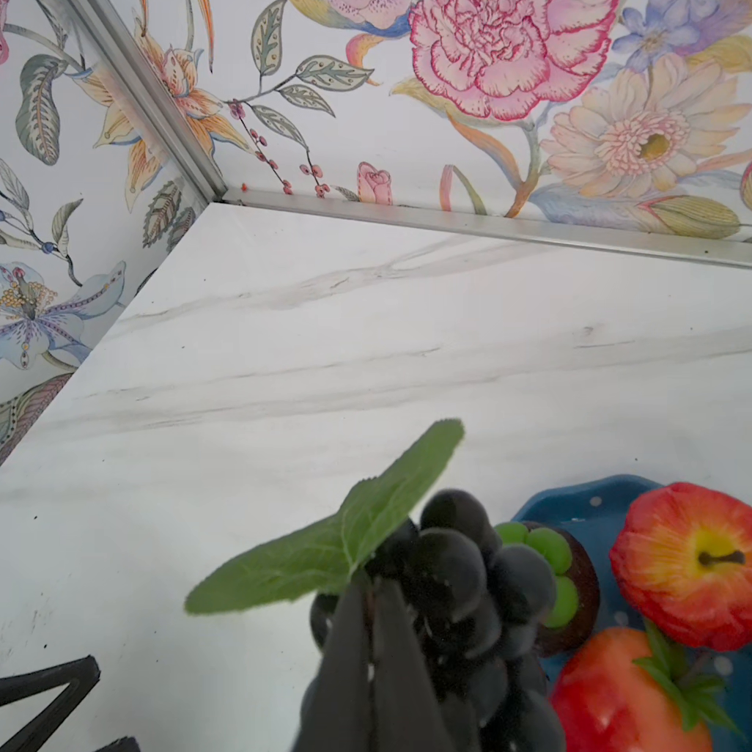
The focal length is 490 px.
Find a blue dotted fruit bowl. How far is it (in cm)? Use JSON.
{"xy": [588, 510], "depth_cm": 29.5}
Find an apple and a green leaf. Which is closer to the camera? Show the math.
Apple: pixel (701, 558), depth ≈ 21.6 cm
Green leaf: pixel (329, 73), depth ≈ 46.1 cm
Compare the depths: 21.6 < 46.1
Closer to the camera: apple
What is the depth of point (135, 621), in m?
0.37
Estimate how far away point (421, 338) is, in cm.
42.7
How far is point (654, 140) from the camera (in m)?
0.37
